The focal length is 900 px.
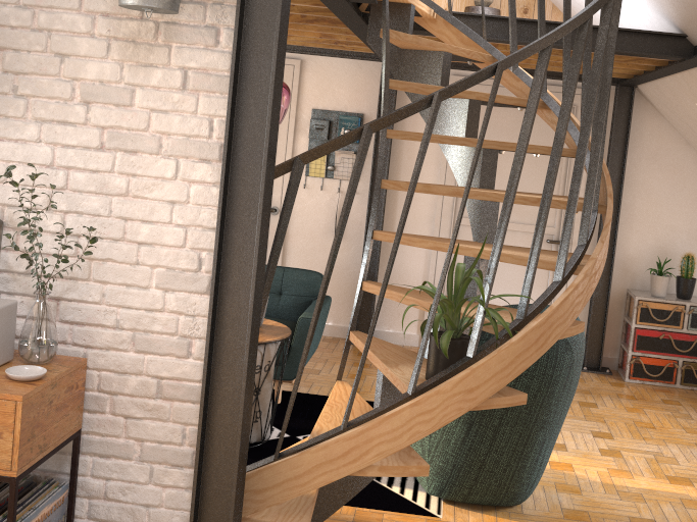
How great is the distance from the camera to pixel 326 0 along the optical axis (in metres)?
4.07

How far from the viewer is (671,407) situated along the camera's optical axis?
258 inches

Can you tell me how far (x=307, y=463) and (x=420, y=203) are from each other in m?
4.66

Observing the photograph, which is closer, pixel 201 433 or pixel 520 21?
pixel 201 433

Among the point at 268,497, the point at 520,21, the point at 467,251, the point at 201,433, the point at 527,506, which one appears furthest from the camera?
the point at 520,21

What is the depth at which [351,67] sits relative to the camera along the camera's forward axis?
24.5 ft

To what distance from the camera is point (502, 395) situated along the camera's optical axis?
3277mm

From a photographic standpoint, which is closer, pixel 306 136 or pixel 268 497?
pixel 268 497

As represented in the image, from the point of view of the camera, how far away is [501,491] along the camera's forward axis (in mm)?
4423

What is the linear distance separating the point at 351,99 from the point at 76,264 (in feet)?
15.8

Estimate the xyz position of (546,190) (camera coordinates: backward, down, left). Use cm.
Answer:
(-330, -26, -73)

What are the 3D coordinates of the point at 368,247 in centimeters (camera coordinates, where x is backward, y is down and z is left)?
(-405, -6, -9)

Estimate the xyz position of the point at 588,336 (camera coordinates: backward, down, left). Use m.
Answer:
(-7.38, 0.63, -1.97)

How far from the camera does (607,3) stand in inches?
135

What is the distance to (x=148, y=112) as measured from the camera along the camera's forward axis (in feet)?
9.48

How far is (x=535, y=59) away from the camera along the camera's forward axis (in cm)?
604

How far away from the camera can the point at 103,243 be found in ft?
9.73

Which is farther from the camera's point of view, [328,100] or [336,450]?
[328,100]

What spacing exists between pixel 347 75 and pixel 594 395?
3.23 metres

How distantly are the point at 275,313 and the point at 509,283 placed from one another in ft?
7.35

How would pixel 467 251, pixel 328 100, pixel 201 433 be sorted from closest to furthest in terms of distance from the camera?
pixel 201 433 → pixel 467 251 → pixel 328 100

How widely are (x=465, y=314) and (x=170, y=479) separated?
1.24 metres

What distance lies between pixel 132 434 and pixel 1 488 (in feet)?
1.34
